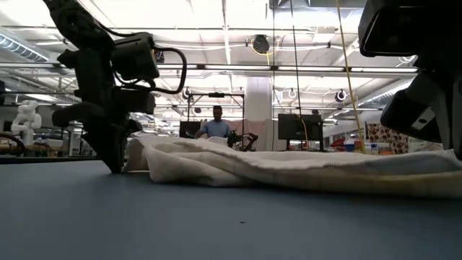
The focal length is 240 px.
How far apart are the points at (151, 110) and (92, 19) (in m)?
0.176
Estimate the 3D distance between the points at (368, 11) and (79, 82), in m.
0.402
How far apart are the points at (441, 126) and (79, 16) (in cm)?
47.2
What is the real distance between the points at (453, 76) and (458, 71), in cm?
0.4
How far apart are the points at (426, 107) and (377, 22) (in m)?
0.098
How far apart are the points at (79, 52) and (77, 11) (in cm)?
6.9
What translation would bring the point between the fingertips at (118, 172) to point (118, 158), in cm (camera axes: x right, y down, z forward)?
0.2, -2.5, -0.7
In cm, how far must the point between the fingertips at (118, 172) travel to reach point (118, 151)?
3.6
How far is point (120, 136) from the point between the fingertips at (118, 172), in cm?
6.1
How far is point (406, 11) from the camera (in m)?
0.170
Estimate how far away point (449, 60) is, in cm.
15.0
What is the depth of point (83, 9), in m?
0.387
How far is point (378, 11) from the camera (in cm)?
17.2
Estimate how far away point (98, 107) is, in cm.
31.7
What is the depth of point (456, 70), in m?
0.147
